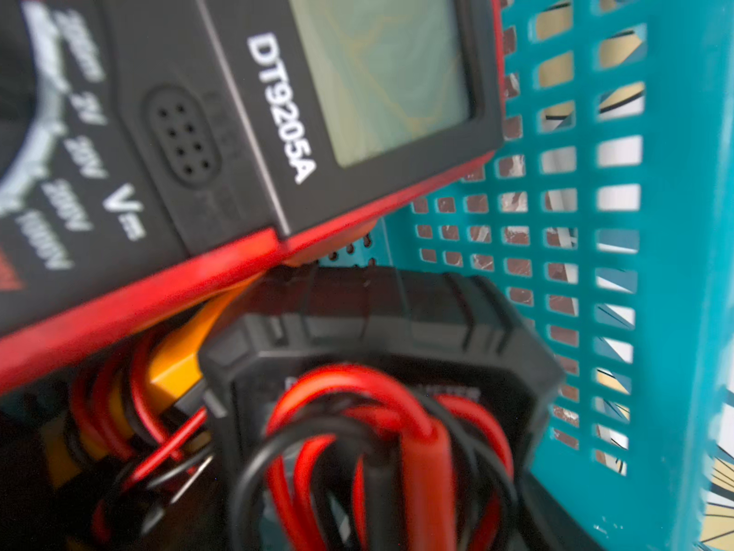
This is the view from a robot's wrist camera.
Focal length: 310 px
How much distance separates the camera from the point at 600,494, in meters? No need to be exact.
0.11 meters
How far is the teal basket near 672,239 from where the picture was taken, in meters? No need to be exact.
0.07 meters
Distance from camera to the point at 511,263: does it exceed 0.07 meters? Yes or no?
yes
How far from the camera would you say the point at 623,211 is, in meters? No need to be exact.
0.08 meters
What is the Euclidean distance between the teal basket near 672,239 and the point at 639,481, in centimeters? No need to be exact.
8 centimeters
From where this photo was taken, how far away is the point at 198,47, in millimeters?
42 millimeters
